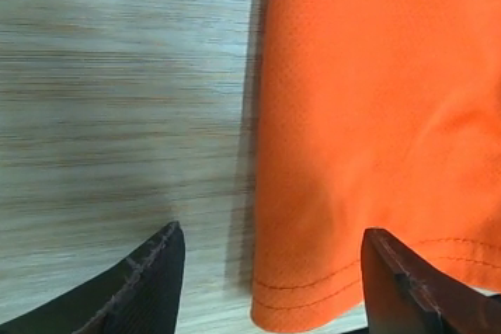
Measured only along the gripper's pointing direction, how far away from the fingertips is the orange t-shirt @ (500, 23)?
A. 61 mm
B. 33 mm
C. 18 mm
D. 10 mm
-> A
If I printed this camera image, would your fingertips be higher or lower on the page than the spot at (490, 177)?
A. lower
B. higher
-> A
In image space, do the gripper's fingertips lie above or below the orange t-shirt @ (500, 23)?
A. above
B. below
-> B
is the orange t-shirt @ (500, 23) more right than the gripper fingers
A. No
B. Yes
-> B
